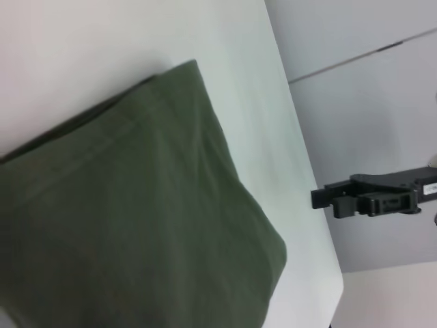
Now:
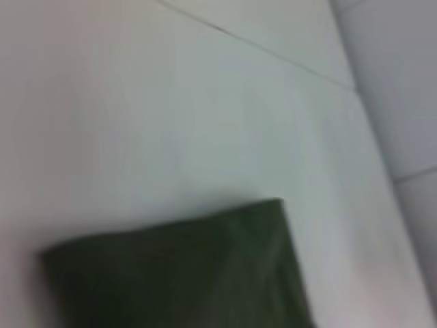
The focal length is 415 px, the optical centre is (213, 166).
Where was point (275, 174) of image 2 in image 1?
[158, 36]
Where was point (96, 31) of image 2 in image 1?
out of view
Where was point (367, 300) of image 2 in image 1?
[259, 193]
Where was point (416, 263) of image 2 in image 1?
[308, 165]
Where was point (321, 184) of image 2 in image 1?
[216, 65]
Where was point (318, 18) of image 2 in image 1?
out of view
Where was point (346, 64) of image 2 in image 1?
out of view
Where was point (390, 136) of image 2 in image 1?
[292, 32]
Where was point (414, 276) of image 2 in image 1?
[306, 176]
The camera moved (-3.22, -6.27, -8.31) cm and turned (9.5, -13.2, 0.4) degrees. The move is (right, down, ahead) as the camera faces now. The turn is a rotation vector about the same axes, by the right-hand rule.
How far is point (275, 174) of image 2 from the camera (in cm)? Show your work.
In image 1: (158, 36)
Lens distortion: small
Without the rotation = (158, 36) rotated by (-9.5, 13.2, -0.4) degrees = (254, 109)
Shift in y = 109 - 174 = -65 px
Pixels from centre = 109 - 166 = -57 px
Depth = (focal length * move down - pixels from centre * move ahead) / shift = (415 * (-6.27) - (-57) * (-8.31)) / (-65) = (-2602.05 - 473.67) / (-65) = -3075.72 / (-65) = 47.3 cm
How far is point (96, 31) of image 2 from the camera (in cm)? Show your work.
In image 1: out of view, so can't triangulate
Depth ≈ 33.5 cm
